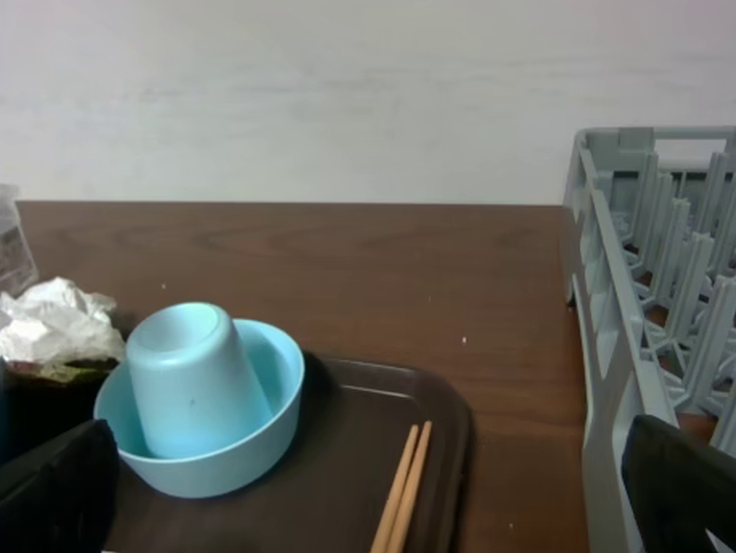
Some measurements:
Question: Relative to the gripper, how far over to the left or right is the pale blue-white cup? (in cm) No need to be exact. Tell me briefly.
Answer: From here, 8 centimeters to the left.

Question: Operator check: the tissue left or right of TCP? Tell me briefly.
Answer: Easy: left.

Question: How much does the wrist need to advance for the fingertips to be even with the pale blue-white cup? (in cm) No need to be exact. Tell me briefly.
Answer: 14 centimeters or so.

